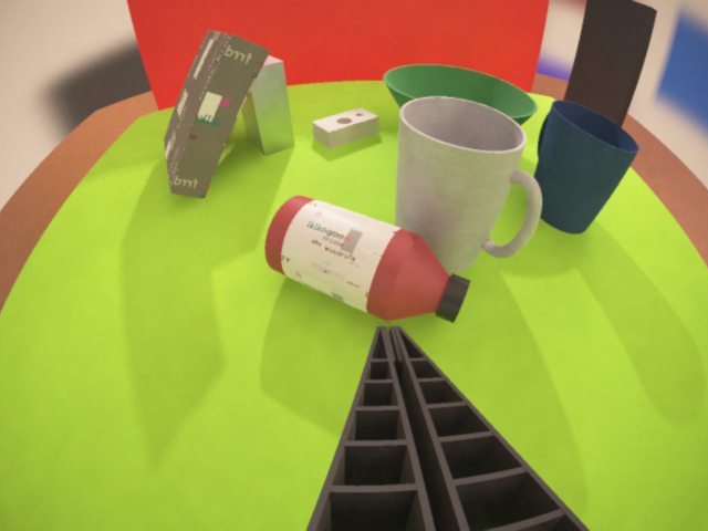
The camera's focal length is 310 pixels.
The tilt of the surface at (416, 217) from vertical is 2°.
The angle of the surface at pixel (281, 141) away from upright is 0°.
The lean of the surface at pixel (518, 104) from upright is 30°.
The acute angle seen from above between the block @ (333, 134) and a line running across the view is 36°.
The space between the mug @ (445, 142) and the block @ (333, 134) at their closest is 14.8 cm.
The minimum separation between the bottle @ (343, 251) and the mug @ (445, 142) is 0.6 cm.
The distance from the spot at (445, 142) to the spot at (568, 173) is 12.2 cm.
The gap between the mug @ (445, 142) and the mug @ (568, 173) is 7.5 cm.
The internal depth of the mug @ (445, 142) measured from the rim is 11.2 cm.
